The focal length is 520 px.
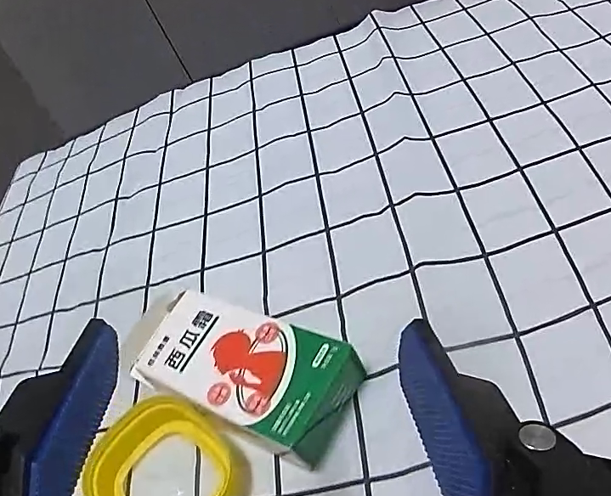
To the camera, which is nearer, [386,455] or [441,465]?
[441,465]

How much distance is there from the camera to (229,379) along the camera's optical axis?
21.9cm

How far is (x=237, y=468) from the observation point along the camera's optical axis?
0.702ft

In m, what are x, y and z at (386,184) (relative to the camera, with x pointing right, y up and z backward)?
(0.046, 0.036, -0.296)

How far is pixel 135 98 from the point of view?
1119 mm

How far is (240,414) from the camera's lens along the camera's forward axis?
20.6cm

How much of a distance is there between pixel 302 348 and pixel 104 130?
0.342 m

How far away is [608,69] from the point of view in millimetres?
293

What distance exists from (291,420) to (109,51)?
3.427 ft

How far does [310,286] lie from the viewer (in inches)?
10.64

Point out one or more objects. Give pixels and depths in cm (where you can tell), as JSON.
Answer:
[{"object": "ring", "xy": [166, 476]}, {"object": "carton", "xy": [256, 374], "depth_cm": 21.6}]

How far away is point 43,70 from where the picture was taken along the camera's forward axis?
102.4 centimetres

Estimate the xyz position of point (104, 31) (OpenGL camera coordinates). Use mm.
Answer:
(-421, 458, -983)

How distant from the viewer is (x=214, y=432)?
0.219 meters

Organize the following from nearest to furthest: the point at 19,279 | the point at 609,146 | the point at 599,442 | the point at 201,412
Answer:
the point at 599,442, the point at 201,412, the point at 609,146, the point at 19,279

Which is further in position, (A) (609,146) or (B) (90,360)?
(A) (609,146)

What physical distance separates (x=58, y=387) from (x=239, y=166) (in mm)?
281

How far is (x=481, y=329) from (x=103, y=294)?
23.2 cm
